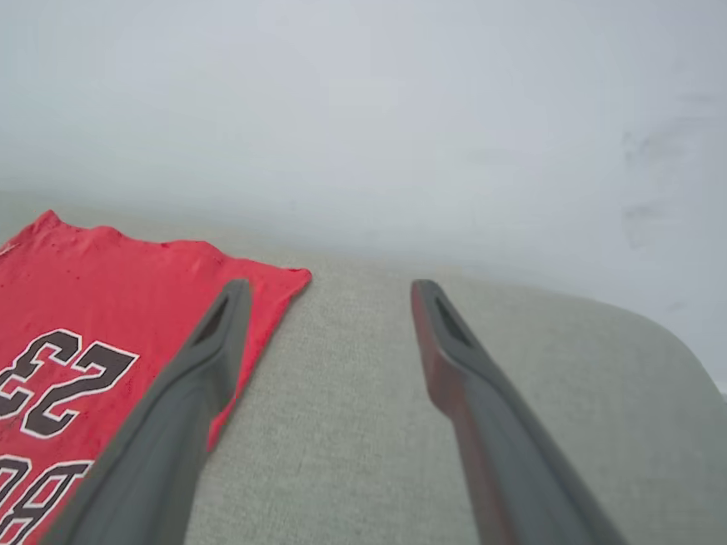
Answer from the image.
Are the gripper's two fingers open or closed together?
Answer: The two fingers are open, with a gap between them.
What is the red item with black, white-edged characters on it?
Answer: A piece of red fabric, like a sports jersey
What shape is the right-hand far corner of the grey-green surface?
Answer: Rounded
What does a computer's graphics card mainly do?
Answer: It produces the images that are shown on the screen.
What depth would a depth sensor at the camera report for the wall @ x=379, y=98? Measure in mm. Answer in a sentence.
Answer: I'd say 518 millimeters.
